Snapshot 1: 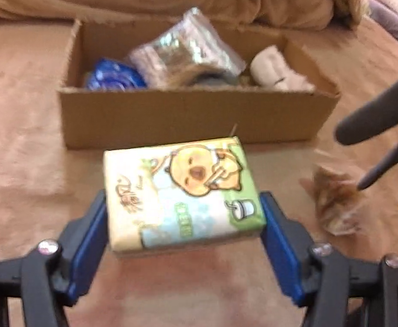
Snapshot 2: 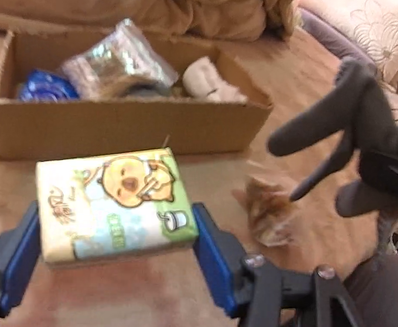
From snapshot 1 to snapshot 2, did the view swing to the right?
yes
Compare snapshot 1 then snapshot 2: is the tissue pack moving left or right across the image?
left
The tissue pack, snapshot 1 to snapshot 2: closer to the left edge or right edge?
left edge
